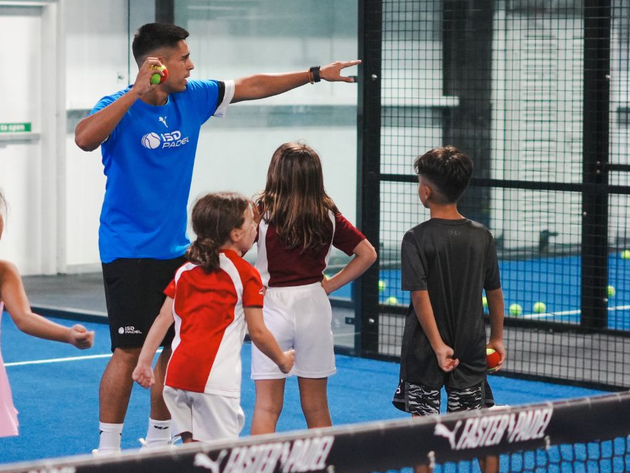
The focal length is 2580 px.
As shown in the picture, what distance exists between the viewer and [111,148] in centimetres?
938

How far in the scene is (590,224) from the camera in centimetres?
1564

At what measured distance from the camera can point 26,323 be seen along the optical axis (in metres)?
7.22

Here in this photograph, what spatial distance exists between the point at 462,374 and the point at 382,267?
304 inches

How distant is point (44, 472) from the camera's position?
414 cm

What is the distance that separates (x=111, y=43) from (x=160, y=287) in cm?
1015

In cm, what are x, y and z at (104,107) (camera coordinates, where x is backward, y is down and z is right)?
(-917, -46, -75)

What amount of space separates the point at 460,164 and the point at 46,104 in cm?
1292

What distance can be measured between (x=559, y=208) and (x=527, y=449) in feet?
58.8

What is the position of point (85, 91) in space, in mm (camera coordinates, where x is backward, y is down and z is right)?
(-20554, -1160, -1832)

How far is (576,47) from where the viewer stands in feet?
70.8

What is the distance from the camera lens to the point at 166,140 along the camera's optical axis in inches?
372

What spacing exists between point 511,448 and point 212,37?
12120 mm

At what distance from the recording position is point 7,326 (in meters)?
18.0

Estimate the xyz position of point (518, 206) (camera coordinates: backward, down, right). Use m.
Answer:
(-23.01, -0.26, 1.81)

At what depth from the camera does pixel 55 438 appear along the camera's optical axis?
1129cm

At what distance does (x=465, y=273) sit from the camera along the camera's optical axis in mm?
8977

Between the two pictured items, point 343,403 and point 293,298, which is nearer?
point 293,298

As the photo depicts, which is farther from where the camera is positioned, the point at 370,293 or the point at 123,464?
the point at 370,293

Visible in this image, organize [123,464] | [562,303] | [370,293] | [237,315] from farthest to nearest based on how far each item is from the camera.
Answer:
[562,303]
[370,293]
[237,315]
[123,464]

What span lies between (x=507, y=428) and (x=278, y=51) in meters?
12.0

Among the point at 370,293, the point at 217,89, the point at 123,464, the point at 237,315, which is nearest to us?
the point at 123,464

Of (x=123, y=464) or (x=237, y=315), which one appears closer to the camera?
(x=123, y=464)
